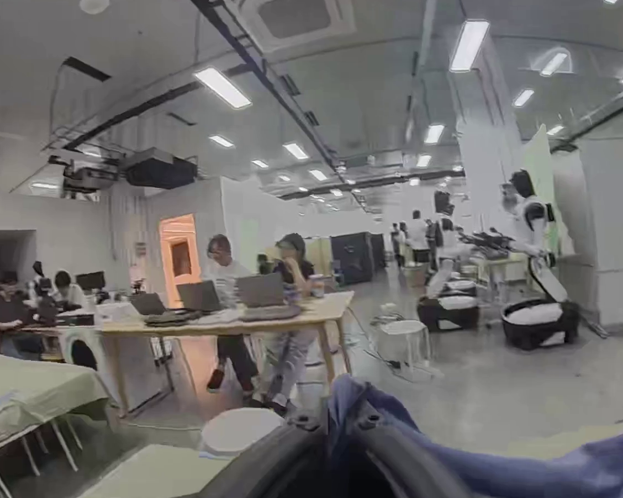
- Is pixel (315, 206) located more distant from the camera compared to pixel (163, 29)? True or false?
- true
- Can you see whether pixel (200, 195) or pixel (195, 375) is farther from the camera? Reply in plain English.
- Seen from the camera, of pixel (200, 195) and pixel (195, 375) the further one is pixel (200, 195).
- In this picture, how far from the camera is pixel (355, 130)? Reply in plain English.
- The z-distance from the camera to pixel (355, 130) is 8.89 metres.
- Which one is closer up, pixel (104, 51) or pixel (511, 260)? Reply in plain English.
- In this photo, of pixel (104, 51) and pixel (511, 260), the one closer to the camera is pixel (511, 260).
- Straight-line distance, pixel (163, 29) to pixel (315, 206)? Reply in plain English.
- The estimated distance from pixel (315, 206) to pixel (163, 29) is 6.06 metres.
